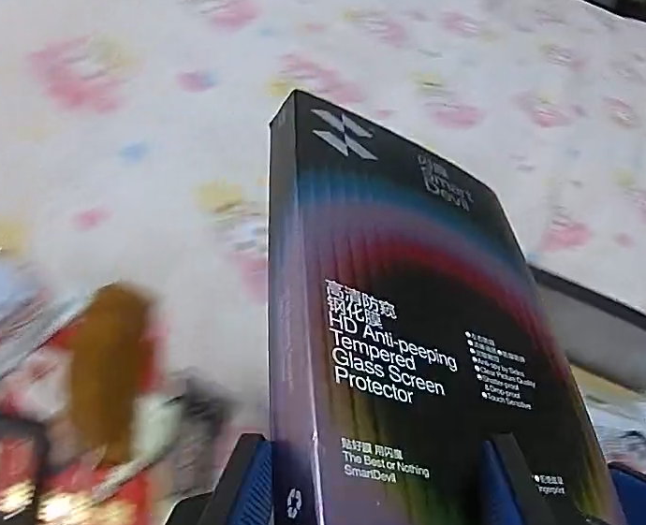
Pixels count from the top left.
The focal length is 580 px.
The black screen protector box @ (403, 384) is how far from the camera? Not visible? Then just say not visible.
That's 11.9 cm.
Out of pixel (296, 189) and pixel (423, 431), which is closer in?
I'd say pixel (423, 431).
Looking at this photo, is pixel (88, 521) or pixel (250, 252) farther from where the picture was taken?
Pixel (250, 252) lies farther out.
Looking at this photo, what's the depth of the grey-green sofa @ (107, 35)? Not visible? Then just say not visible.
not visible
